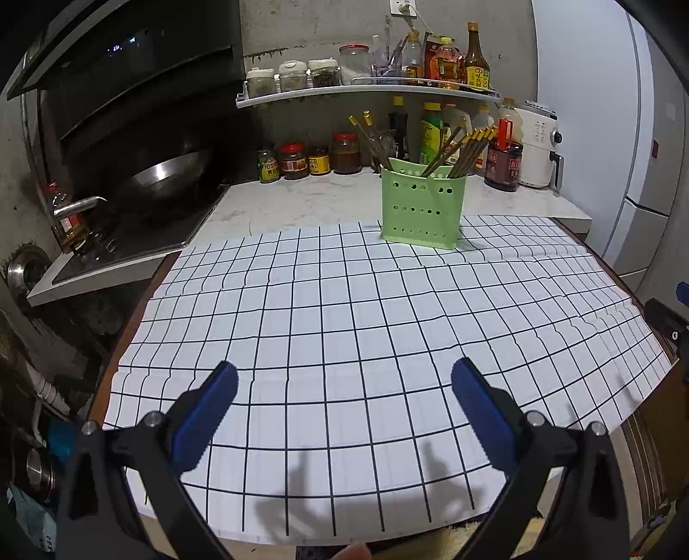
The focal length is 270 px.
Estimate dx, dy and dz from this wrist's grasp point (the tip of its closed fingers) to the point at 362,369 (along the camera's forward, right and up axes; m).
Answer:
(0.146, 0.020, -0.050)

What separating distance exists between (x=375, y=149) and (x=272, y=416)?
37.4 cm

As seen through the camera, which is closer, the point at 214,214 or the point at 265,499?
the point at 265,499

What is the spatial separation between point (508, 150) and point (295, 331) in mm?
758

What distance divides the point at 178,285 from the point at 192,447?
1.402 ft

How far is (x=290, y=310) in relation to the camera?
35.1cm

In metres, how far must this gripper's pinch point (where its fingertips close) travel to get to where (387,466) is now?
0.143

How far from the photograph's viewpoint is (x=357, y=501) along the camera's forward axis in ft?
0.569

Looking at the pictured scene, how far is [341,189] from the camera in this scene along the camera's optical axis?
694mm

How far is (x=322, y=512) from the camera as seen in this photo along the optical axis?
0.166 metres

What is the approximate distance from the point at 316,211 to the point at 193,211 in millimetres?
381

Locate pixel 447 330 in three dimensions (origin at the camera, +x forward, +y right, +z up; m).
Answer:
(0.307, 0.127, -0.049)

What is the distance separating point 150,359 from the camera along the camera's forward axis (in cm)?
28.8

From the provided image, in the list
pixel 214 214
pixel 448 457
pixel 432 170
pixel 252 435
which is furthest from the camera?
pixel 214 214

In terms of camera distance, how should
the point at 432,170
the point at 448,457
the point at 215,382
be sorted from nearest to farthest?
the point at 215,382
the point at 448,457
the point at 432,170

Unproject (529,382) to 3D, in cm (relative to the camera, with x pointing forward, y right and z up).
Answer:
(23.6, 21.1, -10.5)

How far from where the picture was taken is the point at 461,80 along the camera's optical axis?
0.569 metres

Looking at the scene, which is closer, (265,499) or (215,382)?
(215,382)

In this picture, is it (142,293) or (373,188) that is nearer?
(142,293)

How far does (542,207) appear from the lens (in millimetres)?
591

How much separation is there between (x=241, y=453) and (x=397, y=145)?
881mm

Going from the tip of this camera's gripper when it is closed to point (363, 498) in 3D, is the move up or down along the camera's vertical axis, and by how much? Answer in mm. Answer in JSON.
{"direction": "down", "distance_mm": 142}

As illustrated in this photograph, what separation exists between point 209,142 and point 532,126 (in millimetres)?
1064

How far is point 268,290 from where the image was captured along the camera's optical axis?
383 mm

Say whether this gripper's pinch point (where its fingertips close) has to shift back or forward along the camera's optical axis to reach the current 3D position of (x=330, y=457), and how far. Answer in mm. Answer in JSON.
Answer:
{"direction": "forward", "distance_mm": 76}

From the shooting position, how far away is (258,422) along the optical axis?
0.766ft

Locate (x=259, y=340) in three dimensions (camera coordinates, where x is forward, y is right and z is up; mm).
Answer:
(315, -105, -61)
